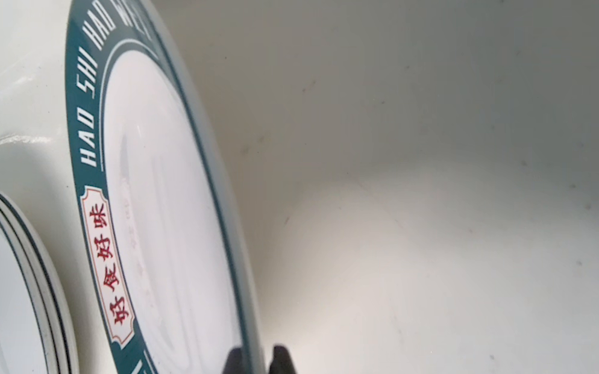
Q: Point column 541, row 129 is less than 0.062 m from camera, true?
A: no
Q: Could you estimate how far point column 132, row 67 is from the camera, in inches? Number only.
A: 5.3
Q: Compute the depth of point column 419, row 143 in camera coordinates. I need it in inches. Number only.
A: 4.4
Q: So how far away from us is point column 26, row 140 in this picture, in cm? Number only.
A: 22.9
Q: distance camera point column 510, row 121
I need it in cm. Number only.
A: 10.2
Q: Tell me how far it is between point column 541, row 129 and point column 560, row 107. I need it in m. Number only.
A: 0.006
